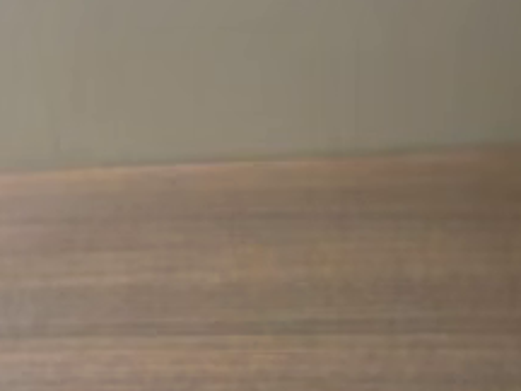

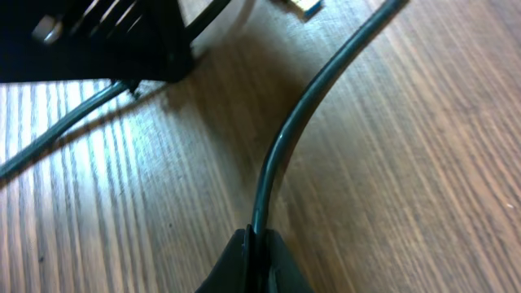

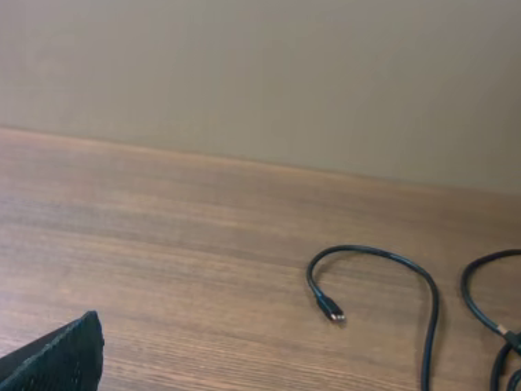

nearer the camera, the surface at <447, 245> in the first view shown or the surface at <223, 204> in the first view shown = surface at <447, 245> in the first view shown
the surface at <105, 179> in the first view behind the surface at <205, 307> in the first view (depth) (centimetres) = 16.9
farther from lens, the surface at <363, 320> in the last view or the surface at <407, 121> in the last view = surface at <407, 121> in the last view
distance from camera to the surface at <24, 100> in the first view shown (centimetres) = 63.5
